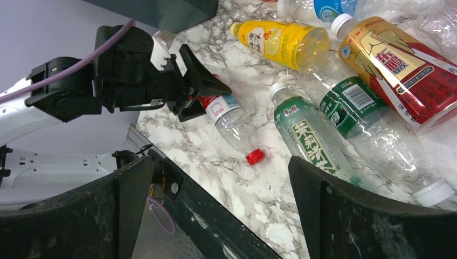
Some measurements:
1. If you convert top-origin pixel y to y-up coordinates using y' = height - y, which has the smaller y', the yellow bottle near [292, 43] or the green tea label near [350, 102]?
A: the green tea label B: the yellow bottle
A
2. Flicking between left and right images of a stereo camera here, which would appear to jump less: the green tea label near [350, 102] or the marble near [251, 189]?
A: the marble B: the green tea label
A
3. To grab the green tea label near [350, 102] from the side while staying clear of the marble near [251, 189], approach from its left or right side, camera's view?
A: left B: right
B
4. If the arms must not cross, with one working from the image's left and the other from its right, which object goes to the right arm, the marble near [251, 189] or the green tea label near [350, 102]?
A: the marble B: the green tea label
B
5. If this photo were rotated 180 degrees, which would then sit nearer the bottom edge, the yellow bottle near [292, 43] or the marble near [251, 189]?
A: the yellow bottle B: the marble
A
